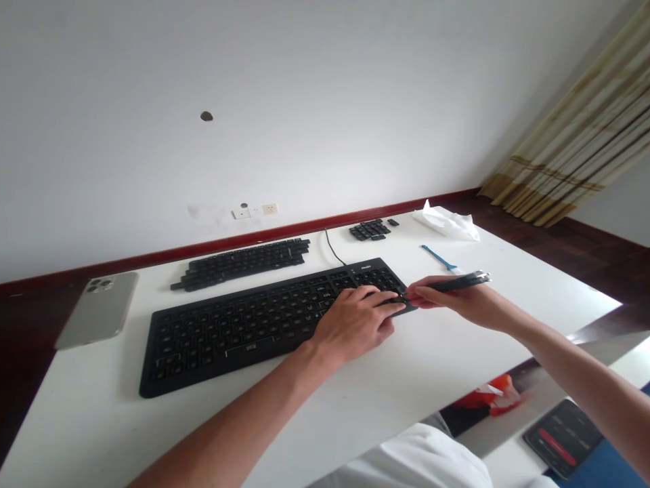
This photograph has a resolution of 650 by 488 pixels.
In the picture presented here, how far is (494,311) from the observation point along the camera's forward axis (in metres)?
0.257

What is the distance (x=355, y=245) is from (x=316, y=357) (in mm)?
307

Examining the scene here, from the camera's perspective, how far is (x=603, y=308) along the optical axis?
0.376 meters

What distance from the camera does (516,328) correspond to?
0.808ft

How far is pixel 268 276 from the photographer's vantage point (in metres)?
0.413

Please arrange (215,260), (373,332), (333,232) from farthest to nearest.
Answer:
(333,232), (215,260), (373,332)

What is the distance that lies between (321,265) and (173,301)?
0.916 ft

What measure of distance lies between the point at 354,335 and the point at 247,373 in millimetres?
159

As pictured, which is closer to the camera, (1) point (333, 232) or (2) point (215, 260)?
(2) point (215, 260)

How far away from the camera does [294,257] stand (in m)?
0.463

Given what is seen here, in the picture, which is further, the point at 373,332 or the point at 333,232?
the point at 333,232

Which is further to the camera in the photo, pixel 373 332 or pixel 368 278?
pixel 368 278

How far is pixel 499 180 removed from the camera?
1.920 m

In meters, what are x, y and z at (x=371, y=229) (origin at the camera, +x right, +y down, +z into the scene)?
(0.121, -0.048, 0.543)

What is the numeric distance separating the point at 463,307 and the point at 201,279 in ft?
1.454

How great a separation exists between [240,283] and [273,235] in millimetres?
1006

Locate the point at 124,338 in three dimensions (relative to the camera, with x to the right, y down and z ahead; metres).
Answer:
(-0.313, 0.194, 0.327)

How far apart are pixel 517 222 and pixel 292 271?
7.038 ft

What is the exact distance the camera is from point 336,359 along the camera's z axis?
0.263 meters

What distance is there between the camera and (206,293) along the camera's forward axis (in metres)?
0.381

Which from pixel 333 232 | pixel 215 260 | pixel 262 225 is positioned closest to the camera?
pixel 215 260

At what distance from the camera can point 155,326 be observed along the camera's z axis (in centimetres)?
32.8

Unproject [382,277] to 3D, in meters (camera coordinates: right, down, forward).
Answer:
(0.113, 0.086, 0.411)
